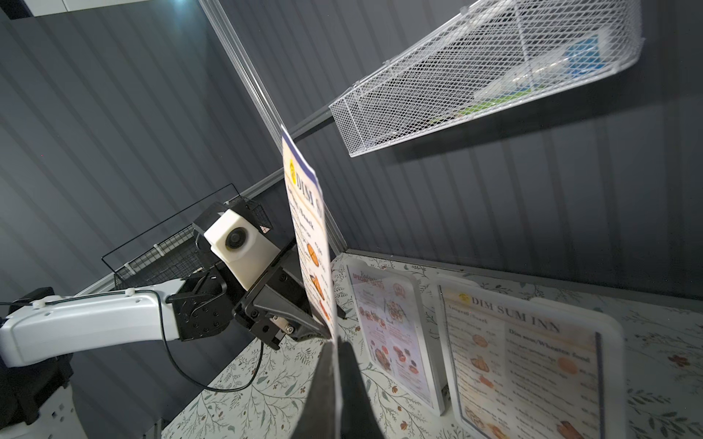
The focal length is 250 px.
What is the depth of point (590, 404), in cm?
21.3
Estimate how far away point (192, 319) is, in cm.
30.6
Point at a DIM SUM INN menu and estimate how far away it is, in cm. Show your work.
Location: (535, 355)
Opposite edges: (444, 357), (623, 357)
Size in pixels = 623 − 444 = 179 px
Physical size ≈ 18.0 cm
Depth = focal length × physical size ÷ size in pixels = 250 × 18.0 ÷ 179 = 25.1 cm
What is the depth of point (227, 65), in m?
0.785
